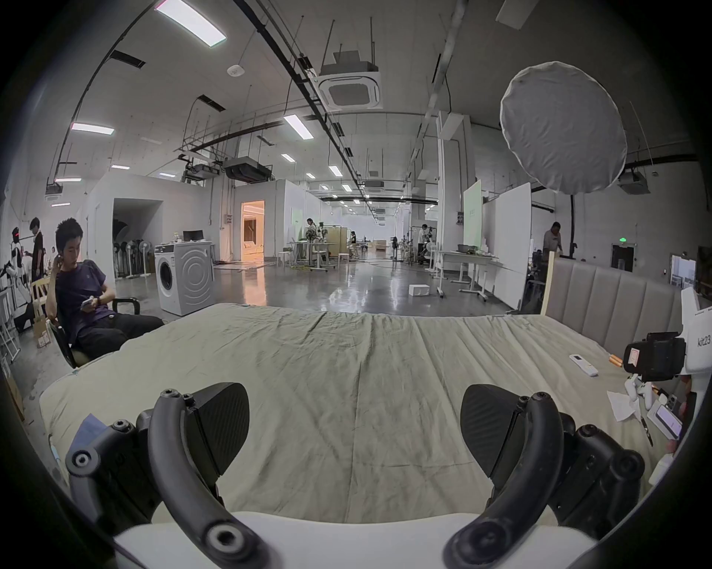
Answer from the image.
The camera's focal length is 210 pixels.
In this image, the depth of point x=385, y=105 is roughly 15 ft.
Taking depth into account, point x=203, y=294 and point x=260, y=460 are 8 ft apart.
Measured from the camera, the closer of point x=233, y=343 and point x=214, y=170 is point x=233, y=343.
